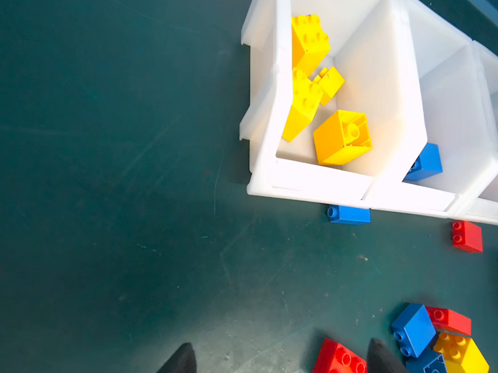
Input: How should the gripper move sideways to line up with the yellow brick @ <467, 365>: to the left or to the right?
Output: right
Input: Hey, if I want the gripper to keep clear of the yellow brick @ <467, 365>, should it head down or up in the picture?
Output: up
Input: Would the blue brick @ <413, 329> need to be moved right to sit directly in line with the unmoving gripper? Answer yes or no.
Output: no
